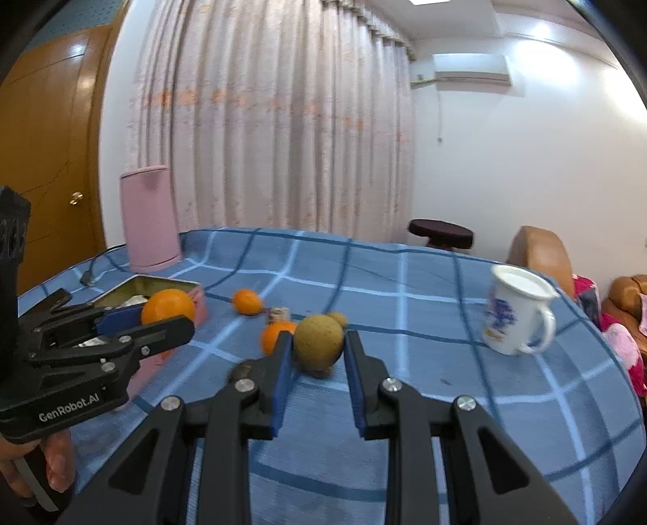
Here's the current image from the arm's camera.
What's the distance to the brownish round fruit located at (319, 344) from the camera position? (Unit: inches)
About 4.4 inches

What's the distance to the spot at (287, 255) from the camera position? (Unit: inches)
About 19.0 inches

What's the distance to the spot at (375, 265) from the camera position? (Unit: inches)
About 17.3 inches

